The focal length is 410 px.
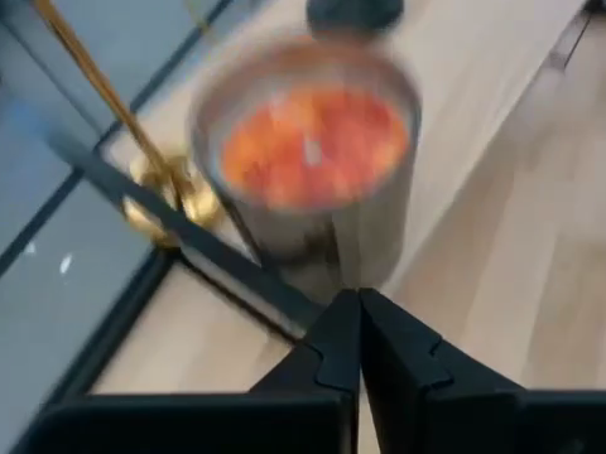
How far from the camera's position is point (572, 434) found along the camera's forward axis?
3.4 centimetres

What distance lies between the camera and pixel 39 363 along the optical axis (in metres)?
1.270

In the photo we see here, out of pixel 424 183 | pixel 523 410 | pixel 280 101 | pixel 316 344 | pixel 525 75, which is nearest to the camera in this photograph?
pixel 523 410

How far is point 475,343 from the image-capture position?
0.307 metres

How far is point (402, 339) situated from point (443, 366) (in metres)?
0.011

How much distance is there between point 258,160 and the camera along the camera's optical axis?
0.148 metres

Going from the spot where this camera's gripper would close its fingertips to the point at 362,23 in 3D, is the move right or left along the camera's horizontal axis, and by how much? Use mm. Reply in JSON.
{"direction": "right", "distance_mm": 26}

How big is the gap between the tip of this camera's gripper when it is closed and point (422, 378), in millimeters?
49

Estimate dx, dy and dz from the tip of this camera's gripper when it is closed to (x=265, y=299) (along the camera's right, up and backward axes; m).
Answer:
(-0.028, -0.008, -0.052)

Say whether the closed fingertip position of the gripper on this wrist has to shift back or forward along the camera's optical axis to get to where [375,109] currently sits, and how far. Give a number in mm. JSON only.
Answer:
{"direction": "forward", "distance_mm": 37}

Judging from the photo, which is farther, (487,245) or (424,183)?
(487,245)

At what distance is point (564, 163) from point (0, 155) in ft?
6.779

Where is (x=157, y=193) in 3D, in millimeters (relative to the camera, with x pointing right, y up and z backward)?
(-76, 17, -216)

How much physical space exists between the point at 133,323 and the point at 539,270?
0.346 metres

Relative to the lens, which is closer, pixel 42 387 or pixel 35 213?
pixel 42 387

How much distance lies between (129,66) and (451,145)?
6.650 ft

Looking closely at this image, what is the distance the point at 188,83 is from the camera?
0.274 metres

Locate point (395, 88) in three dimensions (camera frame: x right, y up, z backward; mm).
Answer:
(33, 49, -143)

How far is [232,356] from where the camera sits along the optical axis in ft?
1.088

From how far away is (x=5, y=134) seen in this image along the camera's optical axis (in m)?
1.808

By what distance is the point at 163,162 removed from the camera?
0.213 m

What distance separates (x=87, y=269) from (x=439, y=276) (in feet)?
4.499

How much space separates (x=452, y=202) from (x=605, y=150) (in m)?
0.266

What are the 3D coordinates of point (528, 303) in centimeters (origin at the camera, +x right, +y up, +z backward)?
(17.8, -6.0, -31.4)

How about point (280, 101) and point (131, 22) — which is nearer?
point (280, 101)

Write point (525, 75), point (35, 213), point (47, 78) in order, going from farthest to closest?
point (47, 78) → point (35, 213) → point (525, 75)

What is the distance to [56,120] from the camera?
180.7 cm
